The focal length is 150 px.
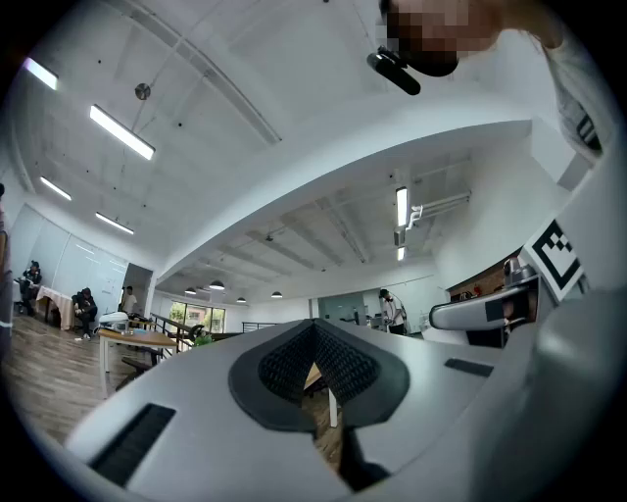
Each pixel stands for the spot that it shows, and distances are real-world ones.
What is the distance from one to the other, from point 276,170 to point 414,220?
9.176 feet

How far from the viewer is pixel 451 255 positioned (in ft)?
12.186

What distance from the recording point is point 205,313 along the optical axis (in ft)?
19.434

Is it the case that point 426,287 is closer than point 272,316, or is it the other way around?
point 426,287

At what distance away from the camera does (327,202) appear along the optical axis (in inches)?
121.72

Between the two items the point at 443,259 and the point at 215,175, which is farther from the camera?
the point at 443,259

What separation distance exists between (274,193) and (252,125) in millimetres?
1277

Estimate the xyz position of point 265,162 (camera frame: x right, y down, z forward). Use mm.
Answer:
(-660, -1199, 1842)

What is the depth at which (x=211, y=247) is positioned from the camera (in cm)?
196.5

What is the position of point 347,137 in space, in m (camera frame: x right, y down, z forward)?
(0.319, -1.026, 1.170)

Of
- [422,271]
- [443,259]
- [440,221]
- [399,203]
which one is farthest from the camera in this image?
[422,271]

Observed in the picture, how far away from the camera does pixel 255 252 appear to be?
561.5cm

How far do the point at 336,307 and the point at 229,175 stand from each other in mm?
6209

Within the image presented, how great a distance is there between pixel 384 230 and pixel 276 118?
155.67 inches

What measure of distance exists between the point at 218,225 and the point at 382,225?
12.965 ft

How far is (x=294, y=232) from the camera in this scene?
459.4 centimetres

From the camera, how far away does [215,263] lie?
567.3 cm

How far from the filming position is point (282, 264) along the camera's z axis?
266.43 inches

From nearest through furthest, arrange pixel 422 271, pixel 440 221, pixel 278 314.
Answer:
pixel 440 221, pixel 422 271, pixel 278 314

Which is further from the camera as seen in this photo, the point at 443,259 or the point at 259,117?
the point at 443,259

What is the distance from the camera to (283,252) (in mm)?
5499

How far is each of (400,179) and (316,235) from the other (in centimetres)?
288.8

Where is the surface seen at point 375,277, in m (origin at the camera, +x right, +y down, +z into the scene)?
(2.681, 1.246, 5.995)
